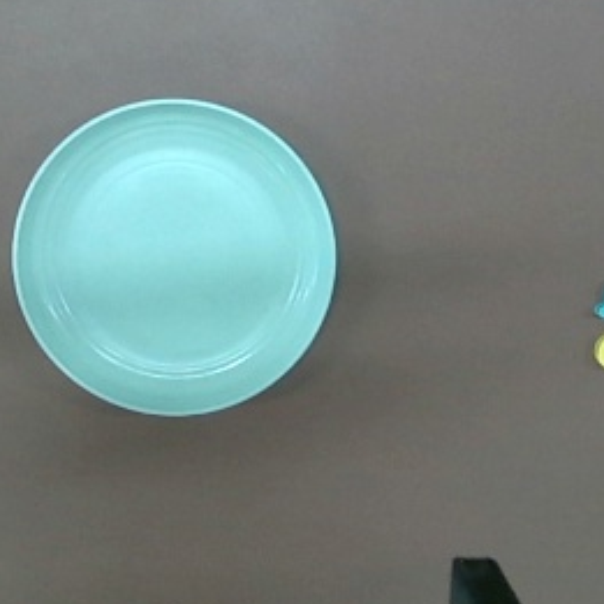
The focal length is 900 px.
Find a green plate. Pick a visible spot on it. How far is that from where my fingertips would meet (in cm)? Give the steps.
Where the fingertips would meet: at (189, 578), depth: about 16.4 cm
Green plate: at (174, 241), depth: about 56.9 cm
Ahead = object depth - fingertip depth = 56.9 - 16.4 = 40.5 cm
Right of the fingertips: about -3.4 cm
Down from the fingertips: about -6.1 cm
Straight-line distance = sqrt(ahead^2 + right^2 + down^2) = sqrt(40.5^2 + (-3.4)^2 + (-6.1)^2) = 41.1 cm
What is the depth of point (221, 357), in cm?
57.7
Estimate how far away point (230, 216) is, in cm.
56.7
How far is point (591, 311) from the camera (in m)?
0.591
